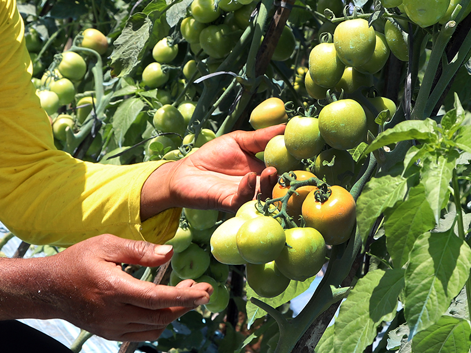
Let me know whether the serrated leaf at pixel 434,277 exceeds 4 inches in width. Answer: no
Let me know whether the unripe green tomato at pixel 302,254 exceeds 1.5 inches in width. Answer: yes
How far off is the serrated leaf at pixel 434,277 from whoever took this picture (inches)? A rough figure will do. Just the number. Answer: 26
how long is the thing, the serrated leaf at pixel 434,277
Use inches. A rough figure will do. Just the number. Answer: 4
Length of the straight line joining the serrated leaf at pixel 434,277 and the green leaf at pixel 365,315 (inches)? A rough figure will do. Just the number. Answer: 3
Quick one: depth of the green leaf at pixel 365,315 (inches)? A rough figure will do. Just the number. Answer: 28
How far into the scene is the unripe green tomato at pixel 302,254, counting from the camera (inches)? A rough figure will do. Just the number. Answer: 31
